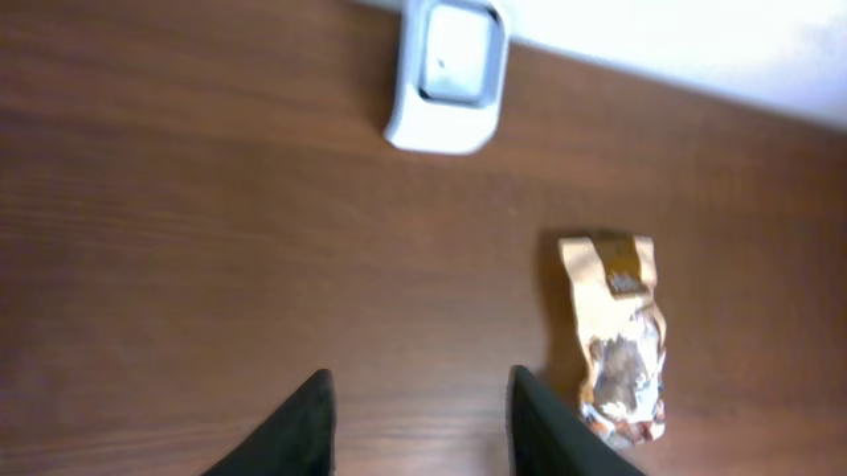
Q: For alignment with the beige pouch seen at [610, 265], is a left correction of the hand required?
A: No.
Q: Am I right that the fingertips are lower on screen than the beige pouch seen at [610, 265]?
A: Yes.
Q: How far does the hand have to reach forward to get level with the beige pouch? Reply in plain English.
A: About 338 millimetres along the axis.
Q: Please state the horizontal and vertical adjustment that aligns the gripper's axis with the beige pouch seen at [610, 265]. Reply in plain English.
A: The gripper should go 203 millimetres right and 160 millimetres down.
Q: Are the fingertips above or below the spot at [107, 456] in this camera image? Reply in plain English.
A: The fingertips appear above the spot at [107, 456] in the camera image.
